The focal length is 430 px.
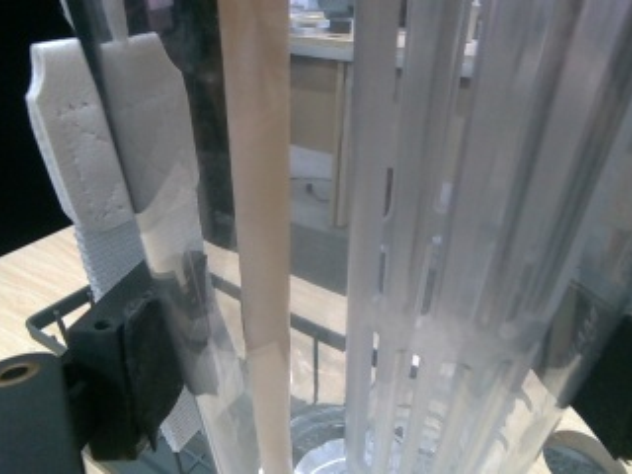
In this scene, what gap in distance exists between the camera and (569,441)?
0.957ft

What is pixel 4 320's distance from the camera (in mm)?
378

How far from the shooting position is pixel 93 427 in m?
0.069

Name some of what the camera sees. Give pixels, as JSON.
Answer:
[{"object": "white strap", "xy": [103, 178]}, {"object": "container", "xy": [419, 247]}]

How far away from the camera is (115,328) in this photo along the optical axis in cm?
6.5

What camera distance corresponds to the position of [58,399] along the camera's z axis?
5.6cm

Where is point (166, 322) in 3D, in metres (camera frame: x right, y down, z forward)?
(-0.027, 0.015, 0.077)

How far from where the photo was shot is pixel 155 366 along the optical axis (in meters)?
0.074

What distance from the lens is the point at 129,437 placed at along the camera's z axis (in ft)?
0.228

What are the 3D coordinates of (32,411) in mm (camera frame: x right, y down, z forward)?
(-36, 22, 54)

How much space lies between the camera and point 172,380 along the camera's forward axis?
8.0 cm
